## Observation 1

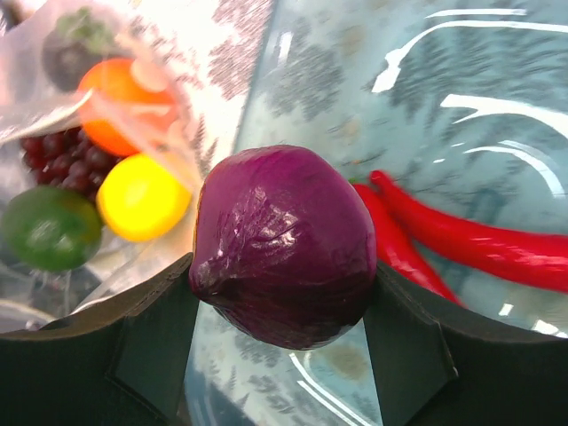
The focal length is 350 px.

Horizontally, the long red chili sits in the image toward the right.
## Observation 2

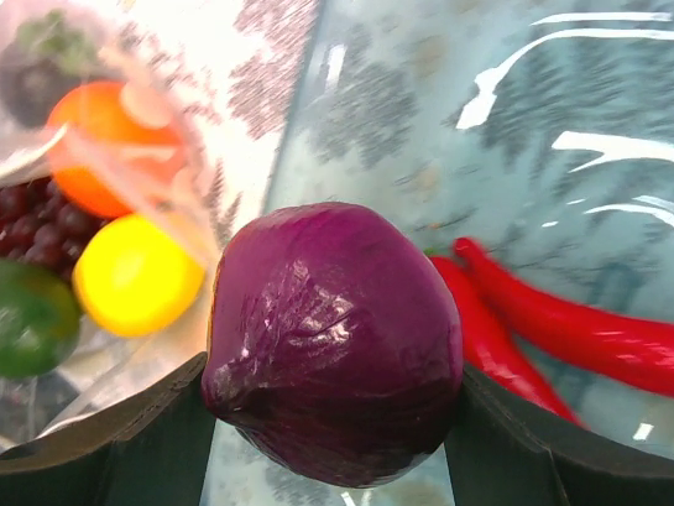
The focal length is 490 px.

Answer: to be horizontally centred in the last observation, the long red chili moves left.
